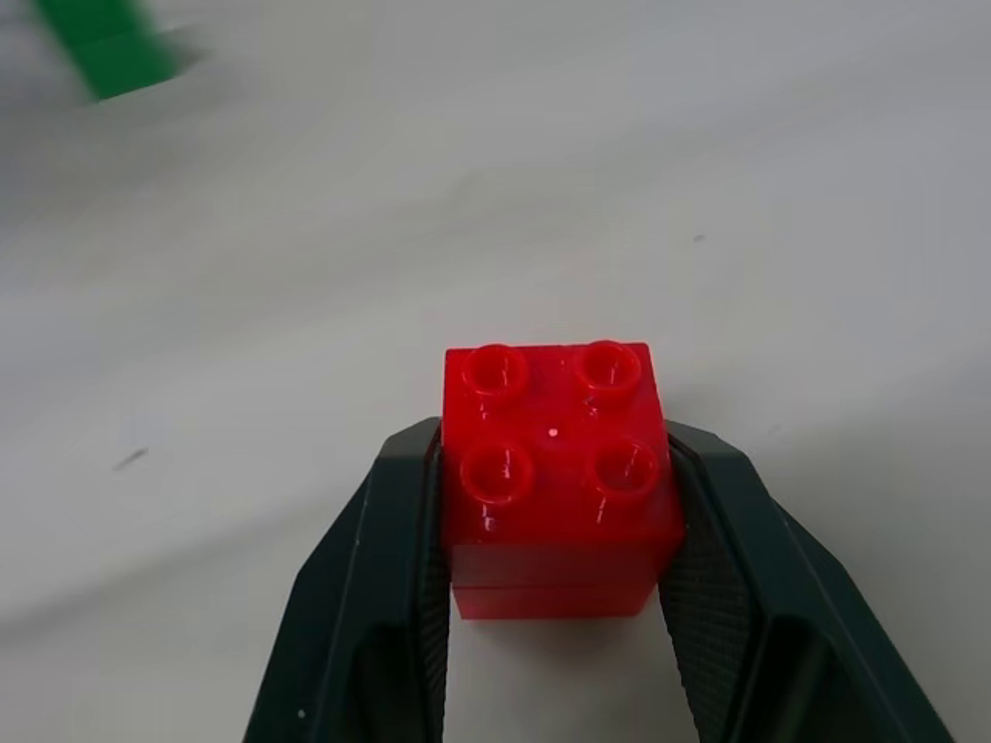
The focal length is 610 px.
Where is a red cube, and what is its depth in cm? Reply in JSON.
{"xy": [558, 472], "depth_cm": 7.7}
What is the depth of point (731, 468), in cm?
7.3
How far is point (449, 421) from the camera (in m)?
0.083
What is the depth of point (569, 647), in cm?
9.1
